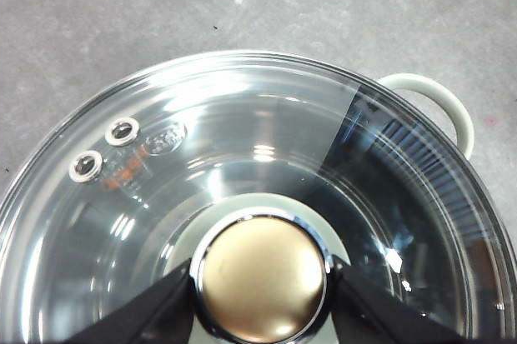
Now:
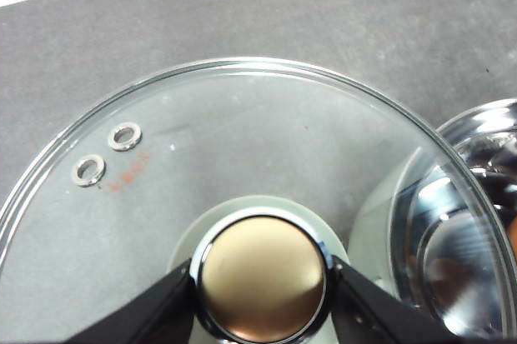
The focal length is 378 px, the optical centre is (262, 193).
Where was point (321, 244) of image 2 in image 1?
moved
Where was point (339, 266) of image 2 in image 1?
on the gripper
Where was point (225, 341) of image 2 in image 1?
moved
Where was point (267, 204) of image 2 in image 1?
moved
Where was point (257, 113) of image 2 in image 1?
out of view
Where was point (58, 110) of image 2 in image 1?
out of view
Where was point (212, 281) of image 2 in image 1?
moved
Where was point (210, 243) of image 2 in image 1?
moved
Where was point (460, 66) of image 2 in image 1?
[184, 31]
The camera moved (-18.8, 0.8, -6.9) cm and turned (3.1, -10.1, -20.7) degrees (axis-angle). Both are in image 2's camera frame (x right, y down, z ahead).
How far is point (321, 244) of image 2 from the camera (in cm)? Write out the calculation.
In image 1: it moved, so can't triangulate
Depth ≈ 11.3 cm
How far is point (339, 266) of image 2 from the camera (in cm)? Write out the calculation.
In image 1: it moves with the camera, so can't triangulate
Depth ≈ 11.9 cm
